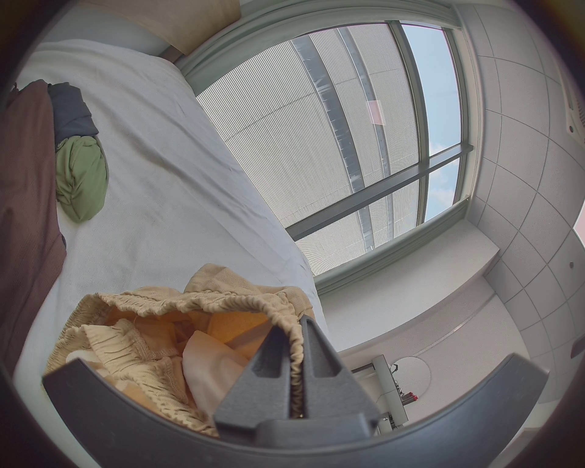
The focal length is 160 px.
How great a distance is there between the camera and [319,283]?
1.880 metres

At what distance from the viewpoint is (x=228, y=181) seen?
2.120 ft

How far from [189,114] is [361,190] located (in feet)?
4.887

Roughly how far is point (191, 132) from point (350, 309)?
2.239 meters

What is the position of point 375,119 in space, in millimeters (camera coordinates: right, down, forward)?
(695, -949, 1038)

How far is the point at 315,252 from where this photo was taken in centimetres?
171.1

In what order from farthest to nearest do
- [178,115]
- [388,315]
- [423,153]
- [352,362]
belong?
[352,362]
[388,315]
[423,153]
[178,115]

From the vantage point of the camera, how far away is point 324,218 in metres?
1.467

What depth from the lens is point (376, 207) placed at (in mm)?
1500

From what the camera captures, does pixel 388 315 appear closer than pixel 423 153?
No

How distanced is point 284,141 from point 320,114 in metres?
0.337

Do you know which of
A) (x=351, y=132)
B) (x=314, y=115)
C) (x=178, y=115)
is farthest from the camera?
(x=351, y=132)

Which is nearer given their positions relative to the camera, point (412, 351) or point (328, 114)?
point (328, 114)

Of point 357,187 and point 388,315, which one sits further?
point 388,315

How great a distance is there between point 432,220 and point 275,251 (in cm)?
212.7

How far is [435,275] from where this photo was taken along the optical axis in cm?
159.0

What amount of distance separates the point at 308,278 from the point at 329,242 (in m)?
0.542

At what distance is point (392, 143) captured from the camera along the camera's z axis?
1189 mm

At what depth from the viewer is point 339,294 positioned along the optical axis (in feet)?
6.614

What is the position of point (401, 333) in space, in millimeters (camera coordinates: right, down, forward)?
(1601, 1461, 1781)

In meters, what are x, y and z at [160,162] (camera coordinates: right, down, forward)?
(-0.321, -0.174, 0.293)

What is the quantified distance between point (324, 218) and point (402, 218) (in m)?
1.087

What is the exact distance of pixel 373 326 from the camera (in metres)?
1.604
